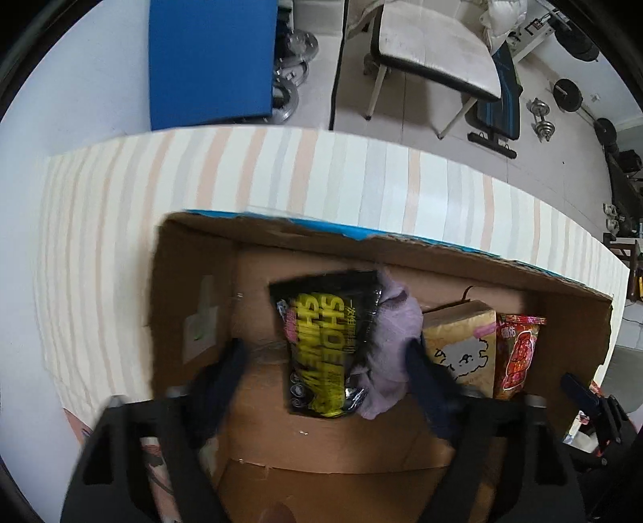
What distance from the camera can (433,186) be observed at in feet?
0.624

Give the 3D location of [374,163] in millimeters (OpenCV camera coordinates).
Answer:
(42, -94, 189)

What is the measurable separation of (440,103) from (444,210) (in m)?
1.069

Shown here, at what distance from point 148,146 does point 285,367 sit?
26.2 centimetres

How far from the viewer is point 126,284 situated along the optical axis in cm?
19.7

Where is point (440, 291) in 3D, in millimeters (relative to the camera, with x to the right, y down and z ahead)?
(99, 15, 191)

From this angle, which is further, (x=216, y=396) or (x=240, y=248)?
(x=240, y=248)

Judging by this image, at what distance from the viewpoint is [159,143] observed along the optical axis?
184 millimetres

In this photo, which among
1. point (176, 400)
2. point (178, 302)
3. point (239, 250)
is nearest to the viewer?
point (176, 400)

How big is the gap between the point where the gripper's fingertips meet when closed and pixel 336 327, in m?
0.030

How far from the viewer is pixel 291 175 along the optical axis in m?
0.188

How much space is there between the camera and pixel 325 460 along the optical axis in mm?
201

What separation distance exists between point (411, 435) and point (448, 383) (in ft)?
0.585

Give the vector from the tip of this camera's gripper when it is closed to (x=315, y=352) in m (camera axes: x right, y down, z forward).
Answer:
(-0.006, 0.019, 0.031)

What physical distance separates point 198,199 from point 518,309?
1.080 ft

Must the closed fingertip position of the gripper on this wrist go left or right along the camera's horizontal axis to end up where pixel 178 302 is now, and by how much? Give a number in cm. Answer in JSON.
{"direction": "left", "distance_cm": 7.4}

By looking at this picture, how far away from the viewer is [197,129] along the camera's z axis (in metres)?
0.184

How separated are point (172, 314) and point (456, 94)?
136.4 centimetres

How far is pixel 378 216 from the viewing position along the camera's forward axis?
188mm

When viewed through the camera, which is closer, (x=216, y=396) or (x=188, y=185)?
(x=216, y=396)

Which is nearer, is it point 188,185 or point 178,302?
point 178,302

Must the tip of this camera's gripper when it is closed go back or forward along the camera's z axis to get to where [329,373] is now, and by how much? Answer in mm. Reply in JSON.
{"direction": "forward", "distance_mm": 32}

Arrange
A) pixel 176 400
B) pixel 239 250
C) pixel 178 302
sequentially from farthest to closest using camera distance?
pixel 239 250
pixel 178 302
pixel 176 400

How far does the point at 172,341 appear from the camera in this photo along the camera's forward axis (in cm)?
10.4

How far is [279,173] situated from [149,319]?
0.150 meters

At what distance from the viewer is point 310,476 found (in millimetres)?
189

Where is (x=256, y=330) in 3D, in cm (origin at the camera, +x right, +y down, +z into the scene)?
(-5.5, 4.6, 19.1)
